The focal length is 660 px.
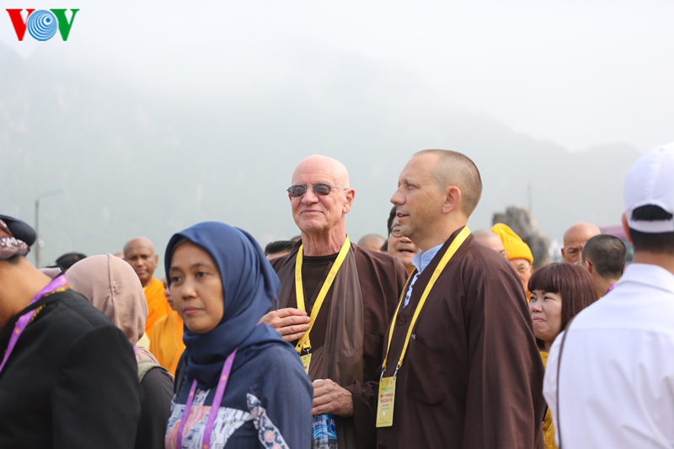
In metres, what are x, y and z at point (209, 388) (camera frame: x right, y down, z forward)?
(-0.44, 0.56, 2.25)

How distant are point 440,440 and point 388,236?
3153 millimetres

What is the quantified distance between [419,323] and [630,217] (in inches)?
46.5

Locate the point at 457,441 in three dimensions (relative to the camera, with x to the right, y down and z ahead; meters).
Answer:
(0.48, 0.86, 2.62)

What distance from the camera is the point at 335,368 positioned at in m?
3.24

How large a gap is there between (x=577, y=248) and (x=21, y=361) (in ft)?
16.5

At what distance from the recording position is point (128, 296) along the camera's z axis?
268 centimetres

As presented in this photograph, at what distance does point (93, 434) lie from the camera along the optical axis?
79.6 inches

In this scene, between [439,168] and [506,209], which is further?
[506,209]

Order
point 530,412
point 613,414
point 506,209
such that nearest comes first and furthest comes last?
1. point 613,414
2. point 530,412
3. point 506,209

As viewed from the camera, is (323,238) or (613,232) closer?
(323,238)

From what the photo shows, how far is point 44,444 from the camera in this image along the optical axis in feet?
6.61

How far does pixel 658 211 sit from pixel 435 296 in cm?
123

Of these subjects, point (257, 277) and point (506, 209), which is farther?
point (506, 209)

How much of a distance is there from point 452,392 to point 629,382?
1.11 m

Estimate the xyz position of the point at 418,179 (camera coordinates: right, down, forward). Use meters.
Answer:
(0.37, -0.21, 3.03)

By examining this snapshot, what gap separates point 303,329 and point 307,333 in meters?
0.14

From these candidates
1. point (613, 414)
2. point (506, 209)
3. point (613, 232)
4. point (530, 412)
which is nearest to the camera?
point (613, 414)

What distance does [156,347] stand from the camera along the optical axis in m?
5.45

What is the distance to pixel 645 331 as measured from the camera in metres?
1.63

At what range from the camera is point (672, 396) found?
1587mm

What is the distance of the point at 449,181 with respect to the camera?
3021 mm

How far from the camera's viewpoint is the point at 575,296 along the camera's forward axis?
3.67 metres
